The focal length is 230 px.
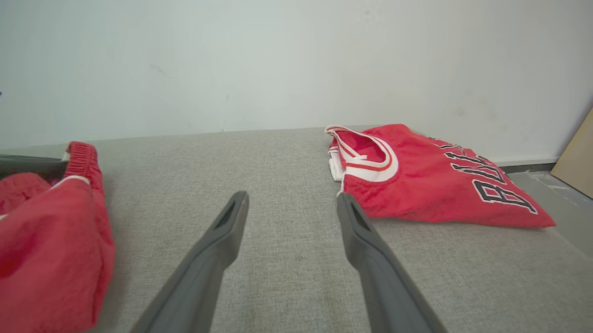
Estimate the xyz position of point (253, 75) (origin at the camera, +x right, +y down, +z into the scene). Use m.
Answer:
(-0.111, -0.236, 0.591)

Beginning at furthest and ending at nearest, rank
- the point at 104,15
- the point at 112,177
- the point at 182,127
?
the point at 182,127 → the point at 104,15 → the point at 112,177

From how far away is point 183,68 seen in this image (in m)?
0.56

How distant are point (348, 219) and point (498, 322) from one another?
162mm

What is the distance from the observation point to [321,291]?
166 mm

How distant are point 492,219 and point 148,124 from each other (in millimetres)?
744

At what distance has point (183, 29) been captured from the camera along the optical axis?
509 millimetres

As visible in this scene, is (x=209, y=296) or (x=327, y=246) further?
(x=327, y=246)

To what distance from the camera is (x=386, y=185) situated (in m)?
0.21

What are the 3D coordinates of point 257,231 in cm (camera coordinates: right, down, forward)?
(-3.4, 5.8, 20.6)

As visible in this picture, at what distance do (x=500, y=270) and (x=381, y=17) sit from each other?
0.59 m

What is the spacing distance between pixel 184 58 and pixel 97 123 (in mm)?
308

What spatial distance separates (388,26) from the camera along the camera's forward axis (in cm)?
56.9

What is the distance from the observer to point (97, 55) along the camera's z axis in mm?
514

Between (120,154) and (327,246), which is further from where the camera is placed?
(120,154)

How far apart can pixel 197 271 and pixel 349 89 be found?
2.144ft

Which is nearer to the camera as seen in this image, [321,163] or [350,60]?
[321,163]

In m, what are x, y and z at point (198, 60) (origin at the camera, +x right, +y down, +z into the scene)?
(-0.239, -0.260, 0.552)

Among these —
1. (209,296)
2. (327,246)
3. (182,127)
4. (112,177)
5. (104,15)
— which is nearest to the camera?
(209,296)

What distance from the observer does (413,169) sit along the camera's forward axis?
0.24 m

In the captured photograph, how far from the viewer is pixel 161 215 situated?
0.22 m

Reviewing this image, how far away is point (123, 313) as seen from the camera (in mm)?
148

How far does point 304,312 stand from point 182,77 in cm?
60.3
